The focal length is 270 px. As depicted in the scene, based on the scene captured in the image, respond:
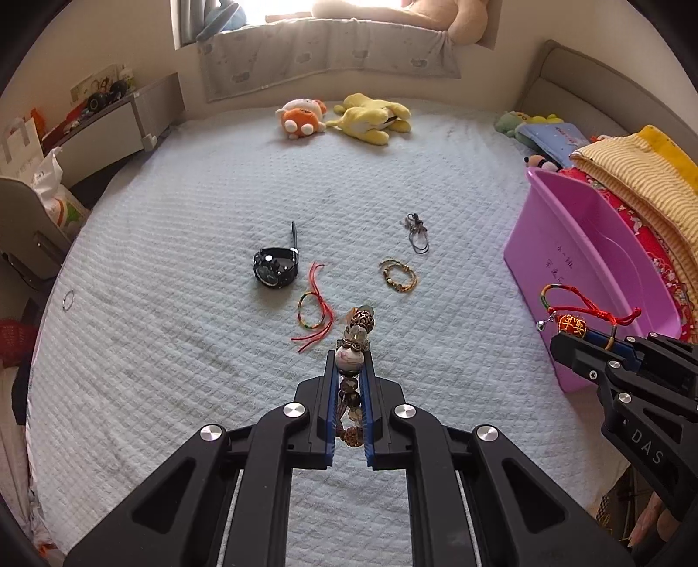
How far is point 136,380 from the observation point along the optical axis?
0.935 ft

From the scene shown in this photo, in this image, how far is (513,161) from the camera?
729 mm

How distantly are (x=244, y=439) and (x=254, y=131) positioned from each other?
0.91 meters

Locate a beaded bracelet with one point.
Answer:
(356, 340)

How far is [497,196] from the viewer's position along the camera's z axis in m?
0.57

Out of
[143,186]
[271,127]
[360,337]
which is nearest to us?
[360,337]

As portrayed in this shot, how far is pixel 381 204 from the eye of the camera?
509 millimetres

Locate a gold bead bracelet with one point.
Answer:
(399, 276)

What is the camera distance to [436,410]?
29.6cm

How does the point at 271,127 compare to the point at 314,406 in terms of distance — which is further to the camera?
the point at 271,127

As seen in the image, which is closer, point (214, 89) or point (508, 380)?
point (508, 380)

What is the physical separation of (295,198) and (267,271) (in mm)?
214

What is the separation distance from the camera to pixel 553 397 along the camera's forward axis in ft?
0.97

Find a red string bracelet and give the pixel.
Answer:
(315, 311)

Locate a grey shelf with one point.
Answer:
(114, 127)

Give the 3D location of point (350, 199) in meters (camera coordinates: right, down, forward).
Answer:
(0.003, -0.186, 0.519)

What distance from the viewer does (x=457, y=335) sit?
358 mm

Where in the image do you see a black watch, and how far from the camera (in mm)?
(276, 267), 364 mm

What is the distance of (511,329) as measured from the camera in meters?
0.36

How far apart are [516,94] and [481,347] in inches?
60.25

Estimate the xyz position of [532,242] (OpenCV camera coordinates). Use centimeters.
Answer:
(29.8, -8.1, 35.6)

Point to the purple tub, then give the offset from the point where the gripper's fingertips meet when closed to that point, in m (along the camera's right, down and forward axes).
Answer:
(545,271), offset (0.304, -0.067, 0.202)

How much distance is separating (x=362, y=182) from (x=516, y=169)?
0.57 metres
